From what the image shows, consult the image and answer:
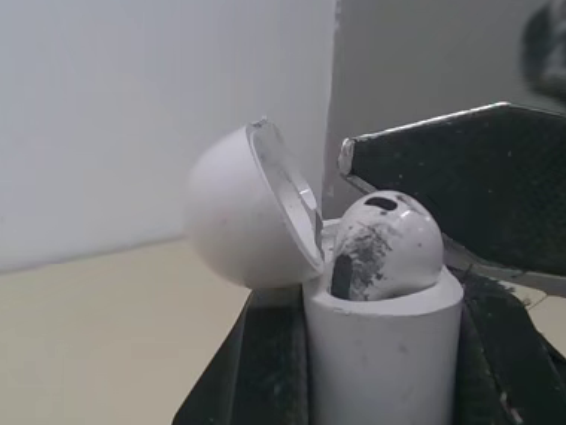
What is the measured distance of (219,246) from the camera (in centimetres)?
7.4

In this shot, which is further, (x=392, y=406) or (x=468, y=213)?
(x=468, y=213)

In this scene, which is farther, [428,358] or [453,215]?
[453,215]

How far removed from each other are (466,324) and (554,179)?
0.034m

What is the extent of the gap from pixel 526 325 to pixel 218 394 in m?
0.038

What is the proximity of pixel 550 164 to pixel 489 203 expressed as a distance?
0.44 inches

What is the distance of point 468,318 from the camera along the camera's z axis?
71 mm

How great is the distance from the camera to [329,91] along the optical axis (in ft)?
3.116

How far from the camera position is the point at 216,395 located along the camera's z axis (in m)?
0.064

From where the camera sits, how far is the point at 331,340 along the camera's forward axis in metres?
0.070

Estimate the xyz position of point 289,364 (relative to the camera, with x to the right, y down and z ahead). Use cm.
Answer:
(0.1, 1.7, 6.5)

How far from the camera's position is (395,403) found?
6.8 cm

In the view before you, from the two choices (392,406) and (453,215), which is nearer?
(392,406)

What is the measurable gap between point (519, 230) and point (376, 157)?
0.026m

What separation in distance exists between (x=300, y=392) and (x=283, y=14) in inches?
33.34

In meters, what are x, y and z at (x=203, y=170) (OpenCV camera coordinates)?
(-0.010, -0.005, 0.075)

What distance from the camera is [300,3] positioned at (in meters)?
0.868

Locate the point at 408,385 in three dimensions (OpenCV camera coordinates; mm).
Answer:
(15, 21, 68)

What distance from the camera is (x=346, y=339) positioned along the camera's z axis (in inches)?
2.69

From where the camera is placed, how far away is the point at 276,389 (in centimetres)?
6.2
